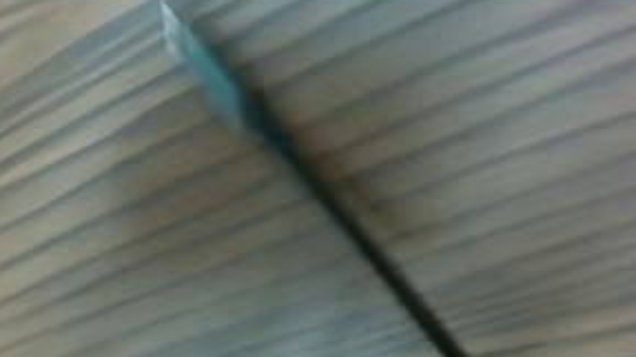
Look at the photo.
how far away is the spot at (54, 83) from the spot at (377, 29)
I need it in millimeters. 86mm.
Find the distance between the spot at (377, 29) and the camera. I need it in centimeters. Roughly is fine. 19cm.
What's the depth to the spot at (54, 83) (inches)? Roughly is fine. 7in.
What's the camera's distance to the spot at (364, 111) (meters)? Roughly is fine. 0.19m.
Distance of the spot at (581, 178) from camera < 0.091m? Nope.
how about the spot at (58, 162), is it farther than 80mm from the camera Yep.
